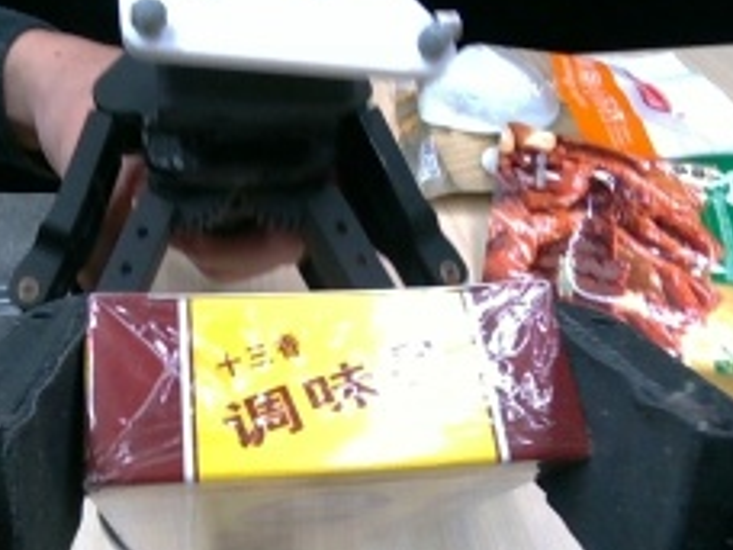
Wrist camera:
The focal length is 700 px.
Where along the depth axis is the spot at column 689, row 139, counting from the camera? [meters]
The camera is 0.433 m from the spot at column 689, row 139.

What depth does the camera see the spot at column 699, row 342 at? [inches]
Close to 12.6 in.

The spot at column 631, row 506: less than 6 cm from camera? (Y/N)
N

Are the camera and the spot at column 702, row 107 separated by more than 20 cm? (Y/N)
Y

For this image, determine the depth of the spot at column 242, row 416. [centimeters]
I'd estimate 7.3 cm.

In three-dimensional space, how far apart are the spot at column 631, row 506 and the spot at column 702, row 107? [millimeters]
Somewhere around 435 mm.

